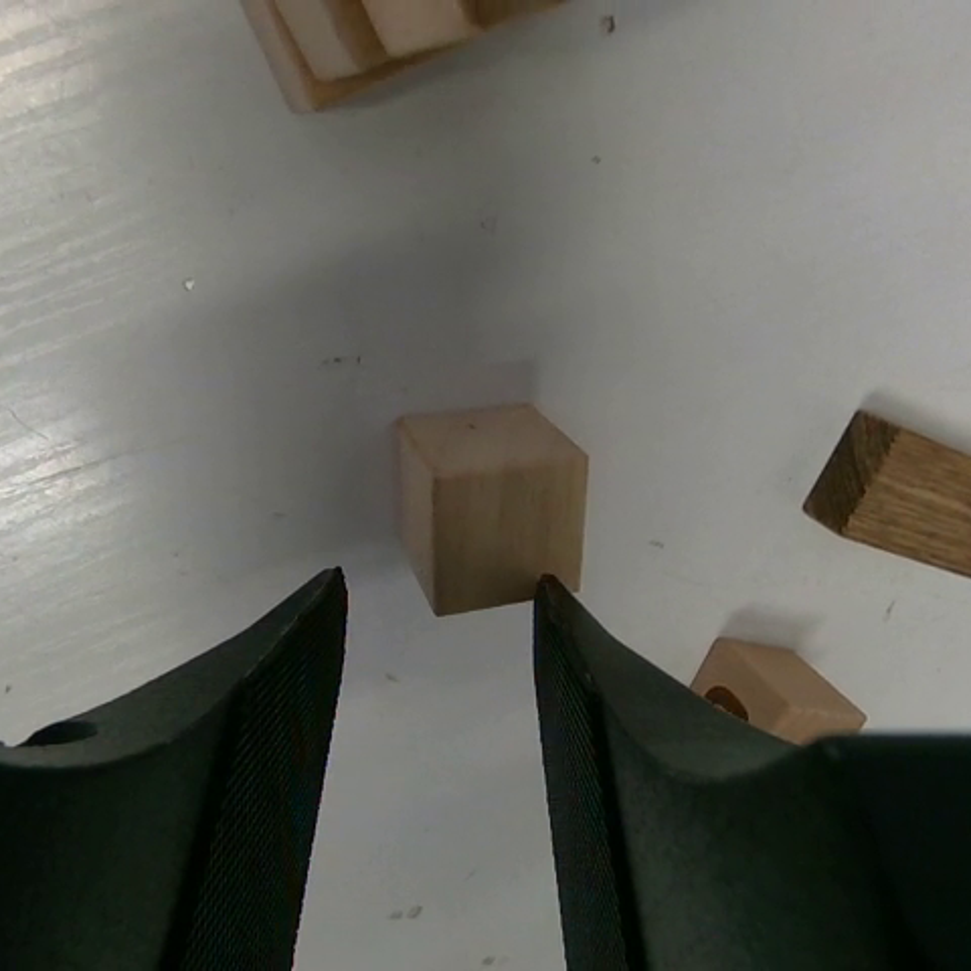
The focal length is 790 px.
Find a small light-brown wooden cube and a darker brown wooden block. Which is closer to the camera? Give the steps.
Small light-brown wooden cube: pixel (490, 508), depth ~ 14.1 cm
Darker brown wooden block: pixel (919, 496), depth ~ 19.4 cm
Depths: 14.1 < 19.4
Closer to the camera: small light-brown wooden cube
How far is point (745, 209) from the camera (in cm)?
16.4
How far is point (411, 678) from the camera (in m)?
0.188
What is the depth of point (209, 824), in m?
0.077
